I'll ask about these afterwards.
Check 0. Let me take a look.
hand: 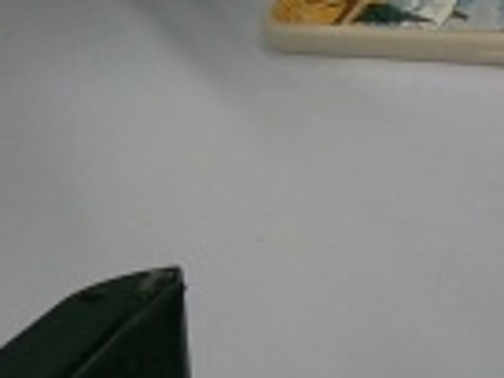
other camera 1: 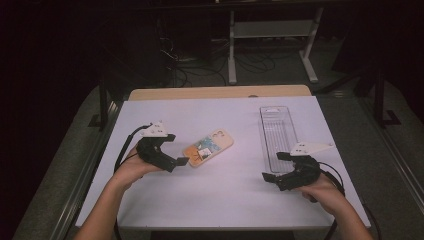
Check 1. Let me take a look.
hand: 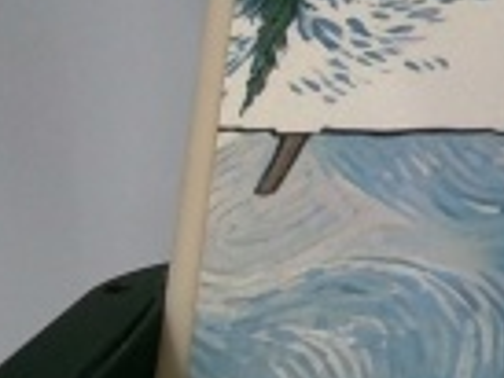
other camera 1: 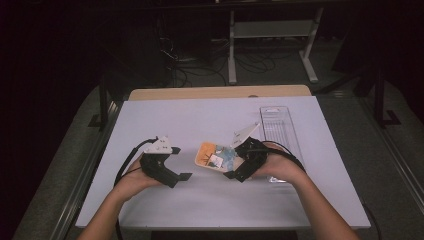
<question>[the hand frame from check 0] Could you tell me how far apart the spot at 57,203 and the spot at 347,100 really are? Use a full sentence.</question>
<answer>A straight line from the spot at 57,203 to the spot at 347,100 would be 10.6 centimetres long.</answer>
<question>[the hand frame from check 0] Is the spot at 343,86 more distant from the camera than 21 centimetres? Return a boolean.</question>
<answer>True</answer>
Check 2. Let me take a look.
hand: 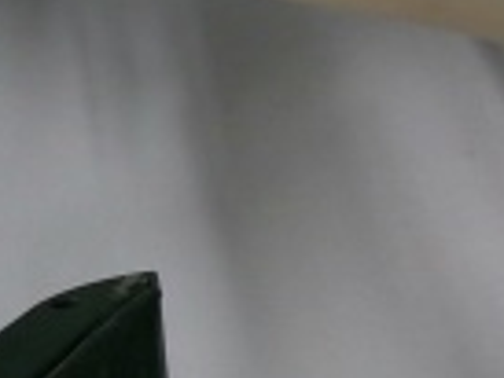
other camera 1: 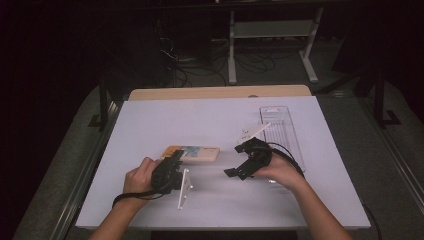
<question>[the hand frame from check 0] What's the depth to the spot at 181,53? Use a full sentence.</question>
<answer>In camera coordinates, the spot at 181,53 has a depth of 33.9 centimetres.</answer>
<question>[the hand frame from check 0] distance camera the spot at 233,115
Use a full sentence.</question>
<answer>The depth of the spot at 233,115 is 30.0 centimetres.</answer>
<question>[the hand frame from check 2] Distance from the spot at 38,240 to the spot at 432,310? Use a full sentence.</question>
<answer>The 3D distance between the spot at 432,310 and the spot at 38,240 comes to 12.1 centimetres.</answer>
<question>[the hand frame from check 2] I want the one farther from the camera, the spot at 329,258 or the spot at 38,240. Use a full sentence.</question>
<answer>Between the spot at 329,258 and the spot at 38,240, the greater distance from the camera belongs to the spot at 38,240.</answer>
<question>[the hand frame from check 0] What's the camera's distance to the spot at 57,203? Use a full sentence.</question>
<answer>The distance from the camera to the spot at 57,203 is 30.0 centimetres.</answer>
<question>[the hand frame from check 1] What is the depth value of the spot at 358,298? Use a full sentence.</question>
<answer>Judging by eye, the spot at 358,298 is 6.9 centimetres from the camera.</answer>
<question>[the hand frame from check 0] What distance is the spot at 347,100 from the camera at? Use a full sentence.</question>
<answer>The spot at 347,100 has a depth from the camera of 28.3 centimetres.</answer>
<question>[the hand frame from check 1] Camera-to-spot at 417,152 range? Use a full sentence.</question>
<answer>From where the picture was taken, the spot at 417,152 is about 7.2 centimetres away.</answer>
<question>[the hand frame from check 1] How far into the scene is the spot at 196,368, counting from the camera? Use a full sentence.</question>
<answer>Seen from the camera, the spot at 196,368 lies at a depth of 7.2 centimetres.</answer>
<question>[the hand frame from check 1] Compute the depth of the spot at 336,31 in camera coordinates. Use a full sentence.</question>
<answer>The image puts the spot at 336,31 at a depth of 8.0 centimetres.</answer>
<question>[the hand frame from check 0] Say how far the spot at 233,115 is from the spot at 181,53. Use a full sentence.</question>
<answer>A straight line from the spot at 233,115 to the spot at 181,53 would be 5.2 centimetres long.</answer>
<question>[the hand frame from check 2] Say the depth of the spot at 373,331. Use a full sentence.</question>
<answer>The spot at 373,331 lies at roughly 19.0 centimetres from the camera.</answer>
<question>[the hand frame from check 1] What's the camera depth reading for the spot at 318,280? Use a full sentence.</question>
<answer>Looking through the camera, the spot at 318,280 is about 7.0 centimetres away.</answer>
